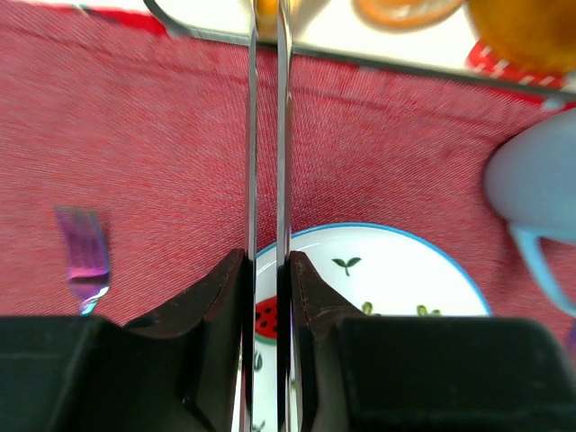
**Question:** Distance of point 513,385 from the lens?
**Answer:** About 30 mm from the camera.

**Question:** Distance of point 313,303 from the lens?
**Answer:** About 88 mm from the camera.

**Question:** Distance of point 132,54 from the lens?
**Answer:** About 218 mm from the camera.

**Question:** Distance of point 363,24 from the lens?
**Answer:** About 236 mm from the camera.

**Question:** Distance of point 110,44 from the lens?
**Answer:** About 216 mm from the camera.

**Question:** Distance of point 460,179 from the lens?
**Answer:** About 242 mm from the camera.

